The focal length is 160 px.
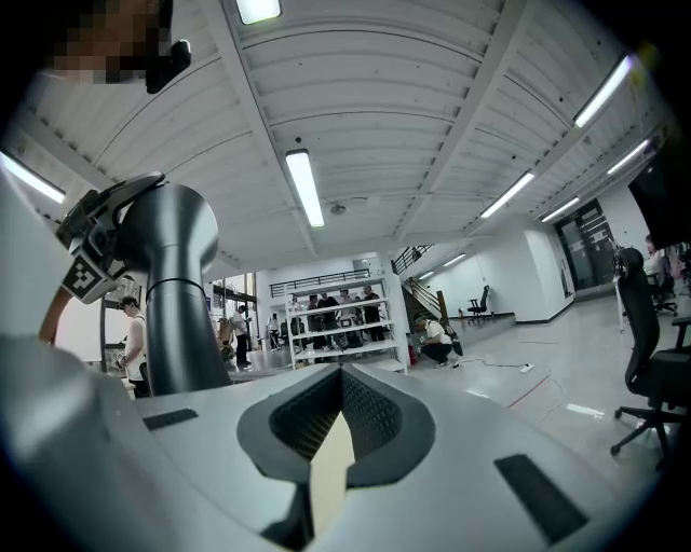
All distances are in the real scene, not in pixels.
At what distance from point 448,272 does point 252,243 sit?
247.47 inches

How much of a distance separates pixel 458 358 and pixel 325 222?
3706 mm

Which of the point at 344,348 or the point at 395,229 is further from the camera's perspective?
the point at 395,229

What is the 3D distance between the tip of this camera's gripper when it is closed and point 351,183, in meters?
2.44

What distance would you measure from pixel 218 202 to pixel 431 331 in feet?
13.17

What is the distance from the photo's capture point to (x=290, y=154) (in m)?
1.16

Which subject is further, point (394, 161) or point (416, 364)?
point (416, 364)

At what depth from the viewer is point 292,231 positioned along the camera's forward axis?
9.806 feet

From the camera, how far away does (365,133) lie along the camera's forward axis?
136.3cm

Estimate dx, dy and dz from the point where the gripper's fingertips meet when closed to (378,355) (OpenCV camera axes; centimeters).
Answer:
(87.5, 166.5, 349.3)

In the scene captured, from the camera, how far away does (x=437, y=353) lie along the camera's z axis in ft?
8.70

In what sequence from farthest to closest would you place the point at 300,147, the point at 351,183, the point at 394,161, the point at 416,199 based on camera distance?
the point at 416,199, the point at 351,183, the point at 394,161, the point at 300,147

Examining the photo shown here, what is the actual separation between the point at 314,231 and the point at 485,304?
17.607 ft

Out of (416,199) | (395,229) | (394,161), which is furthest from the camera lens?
(395,229)

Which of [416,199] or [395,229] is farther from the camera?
[395,229]

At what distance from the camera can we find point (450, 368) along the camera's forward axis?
94.31 inches

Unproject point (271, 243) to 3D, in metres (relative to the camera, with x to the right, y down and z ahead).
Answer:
(-1.461, -0.813, 3.245)

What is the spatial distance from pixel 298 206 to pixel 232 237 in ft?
5.15

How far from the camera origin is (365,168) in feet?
6.07

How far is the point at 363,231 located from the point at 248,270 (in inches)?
114.78

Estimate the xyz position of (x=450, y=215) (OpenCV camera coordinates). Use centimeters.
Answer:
(243.6, -148.9, 311.4)

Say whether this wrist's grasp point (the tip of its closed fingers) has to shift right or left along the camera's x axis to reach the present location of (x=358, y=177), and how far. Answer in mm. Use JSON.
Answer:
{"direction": "right", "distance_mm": 246}

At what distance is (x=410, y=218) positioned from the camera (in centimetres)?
283.9

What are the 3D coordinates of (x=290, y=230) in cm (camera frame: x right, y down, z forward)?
(-94.6, -97.3, 294.1)

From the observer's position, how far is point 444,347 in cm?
258.2

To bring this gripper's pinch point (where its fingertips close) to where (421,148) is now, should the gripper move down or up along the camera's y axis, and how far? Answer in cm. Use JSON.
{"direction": "up", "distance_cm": 168.6}

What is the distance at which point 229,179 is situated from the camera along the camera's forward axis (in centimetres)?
155.8
